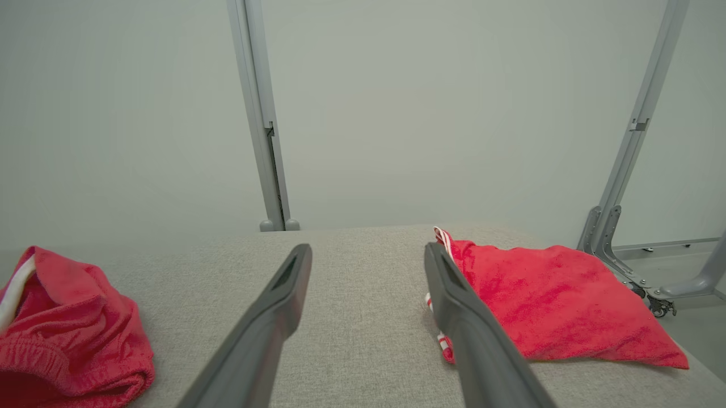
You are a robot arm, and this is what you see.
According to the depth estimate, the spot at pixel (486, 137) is 29.6 inches from the camera.
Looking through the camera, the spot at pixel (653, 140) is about 31.2 inches away.
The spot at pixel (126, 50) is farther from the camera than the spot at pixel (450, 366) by 14.9 inches.
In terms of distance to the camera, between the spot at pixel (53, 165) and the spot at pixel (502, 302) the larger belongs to the spot at pixel (53, 165).
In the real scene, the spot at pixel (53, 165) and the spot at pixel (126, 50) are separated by 14.7 inches, point to point.
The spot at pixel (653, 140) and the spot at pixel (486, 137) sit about 21.2 inches from each other.
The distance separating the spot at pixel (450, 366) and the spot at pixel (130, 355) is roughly 9.7 inches.
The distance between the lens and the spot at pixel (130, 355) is 8.0 inches.
